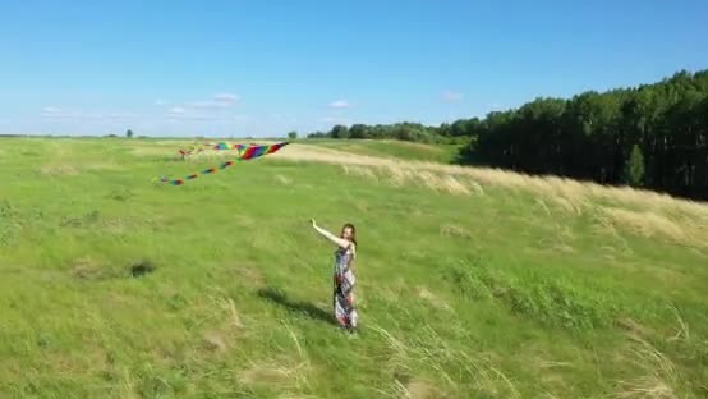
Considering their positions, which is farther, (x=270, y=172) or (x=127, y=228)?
(x=270, y=172)

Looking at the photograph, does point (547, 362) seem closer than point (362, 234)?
Yes

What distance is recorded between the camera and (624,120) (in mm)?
70374

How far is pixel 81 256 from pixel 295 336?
7.18 meters

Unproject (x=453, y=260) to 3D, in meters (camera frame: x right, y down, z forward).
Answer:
(2.37, 1.46, 13.85)

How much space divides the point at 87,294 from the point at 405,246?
7.99m

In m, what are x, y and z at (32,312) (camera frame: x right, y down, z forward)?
(-5.36, 1.89, 9.56)

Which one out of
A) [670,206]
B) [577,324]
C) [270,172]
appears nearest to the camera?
[577,324]

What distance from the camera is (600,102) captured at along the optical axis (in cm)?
7838

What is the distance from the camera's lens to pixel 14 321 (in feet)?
30.0

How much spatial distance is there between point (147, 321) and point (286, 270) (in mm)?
3814

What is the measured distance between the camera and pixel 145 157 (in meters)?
51.4

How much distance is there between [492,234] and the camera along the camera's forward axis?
57.9 ft

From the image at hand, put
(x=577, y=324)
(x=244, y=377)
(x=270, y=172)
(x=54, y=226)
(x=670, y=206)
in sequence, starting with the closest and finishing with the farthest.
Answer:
(x=244, y=377)
(x=577, y=324)
(x=54, y=226)
(x=670, y=206)
(x=270, y=172)

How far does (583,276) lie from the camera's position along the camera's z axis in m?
13.0

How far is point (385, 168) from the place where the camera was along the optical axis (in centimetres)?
3652

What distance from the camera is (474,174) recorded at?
34.8m

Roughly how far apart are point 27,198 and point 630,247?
21.1 metres

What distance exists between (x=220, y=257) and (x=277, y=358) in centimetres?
572

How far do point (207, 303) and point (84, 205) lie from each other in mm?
12254

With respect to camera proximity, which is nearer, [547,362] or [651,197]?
[547,362]

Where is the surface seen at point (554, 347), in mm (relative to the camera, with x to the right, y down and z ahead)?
(3127, 2310, 9051)

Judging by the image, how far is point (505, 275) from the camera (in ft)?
41.3
